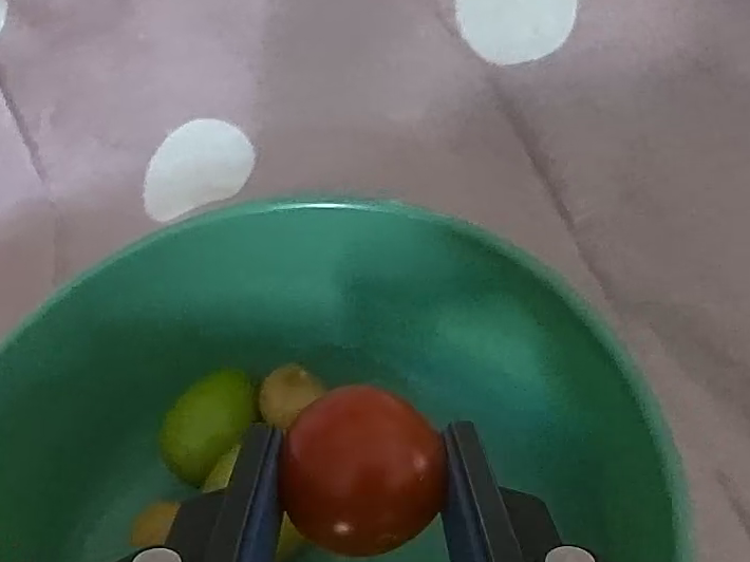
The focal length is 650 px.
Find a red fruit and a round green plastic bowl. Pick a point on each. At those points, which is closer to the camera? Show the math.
Red fruit: at (364, 475), depth ≈ 10.1 cm
Round green plastic bowl: at (41, 466), depth ≈ 19.3 cm
Compare the depths: 10.1 < 19.3
Closer: red fruit
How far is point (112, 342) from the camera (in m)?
0.206
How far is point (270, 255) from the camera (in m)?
0.204
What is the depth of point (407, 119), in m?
0.332
